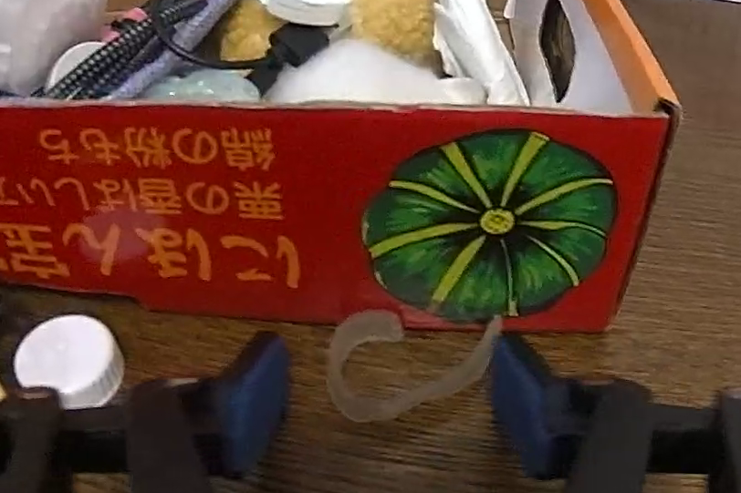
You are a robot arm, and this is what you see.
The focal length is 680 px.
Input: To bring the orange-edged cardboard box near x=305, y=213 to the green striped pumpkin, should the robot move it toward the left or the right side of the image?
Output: Right.
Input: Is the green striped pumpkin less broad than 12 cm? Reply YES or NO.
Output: YES.
